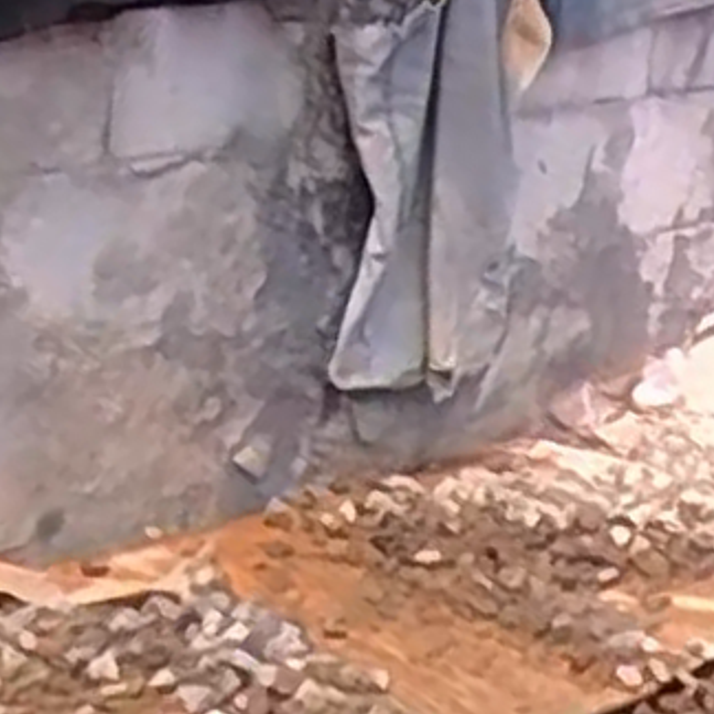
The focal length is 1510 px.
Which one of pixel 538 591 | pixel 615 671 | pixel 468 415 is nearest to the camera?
pixel 615 671

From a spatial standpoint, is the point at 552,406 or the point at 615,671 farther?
the point at 552,406

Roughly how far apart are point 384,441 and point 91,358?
0.405 metres

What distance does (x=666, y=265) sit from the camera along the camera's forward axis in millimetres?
2050

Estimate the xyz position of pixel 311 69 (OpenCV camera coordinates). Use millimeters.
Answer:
(-47, -296, 1547)

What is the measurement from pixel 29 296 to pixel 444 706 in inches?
21.50

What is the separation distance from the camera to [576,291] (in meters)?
1.947

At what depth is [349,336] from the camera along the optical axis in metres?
1.651

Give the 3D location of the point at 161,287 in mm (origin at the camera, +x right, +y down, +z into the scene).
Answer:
(-196, -71, 1543)

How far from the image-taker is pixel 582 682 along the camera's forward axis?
1.291m

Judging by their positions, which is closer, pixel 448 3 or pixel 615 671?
pixel 615 671

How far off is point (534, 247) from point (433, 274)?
23.8 centimetres

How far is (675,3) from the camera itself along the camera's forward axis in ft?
6.197

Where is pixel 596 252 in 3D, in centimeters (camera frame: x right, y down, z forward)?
(31.1, -13.5, 195.3)

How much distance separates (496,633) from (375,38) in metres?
0.601

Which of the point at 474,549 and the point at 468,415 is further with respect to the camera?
the point at 468,415

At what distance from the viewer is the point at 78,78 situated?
1.387m

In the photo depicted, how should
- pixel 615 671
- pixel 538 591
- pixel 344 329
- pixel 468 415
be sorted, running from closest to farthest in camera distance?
1. pixel 615 671
2. pixel 538 591
3. pixel 344 329
4. pixel 468 415

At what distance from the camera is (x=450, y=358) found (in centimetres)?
175.0

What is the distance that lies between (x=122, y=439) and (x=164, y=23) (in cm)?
43.3

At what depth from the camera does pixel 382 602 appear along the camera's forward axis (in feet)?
4.828

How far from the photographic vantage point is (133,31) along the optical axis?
140.1cm

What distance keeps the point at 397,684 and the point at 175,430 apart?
17.87 inches
